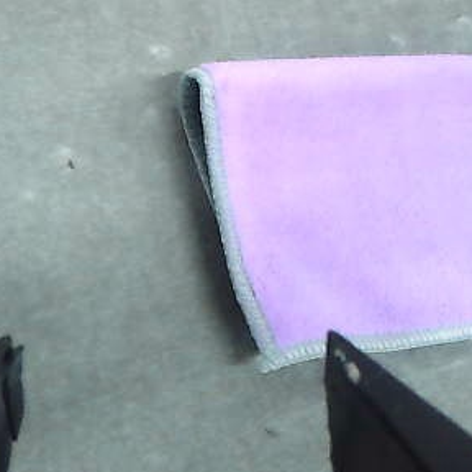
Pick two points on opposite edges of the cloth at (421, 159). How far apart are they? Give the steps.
Real size ~ 12.7 cm
Opposite edges: (405, 56), (449, 339)
Size in the image = sqrt((449 - 405)**2 + (339 - 56)**2) = 286 px
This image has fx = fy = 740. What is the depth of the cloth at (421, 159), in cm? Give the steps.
Distance = focal length * real size / size in the image = 740 * 12.7 / 286 = 32.9 cm
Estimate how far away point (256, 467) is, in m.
0.261
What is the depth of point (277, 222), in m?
0.290
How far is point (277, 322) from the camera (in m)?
0.271
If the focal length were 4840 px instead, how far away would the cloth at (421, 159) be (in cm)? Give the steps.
Distance = focal length * real size / size in the image = 4840 * 12.7 / 286 = 214.9 cm
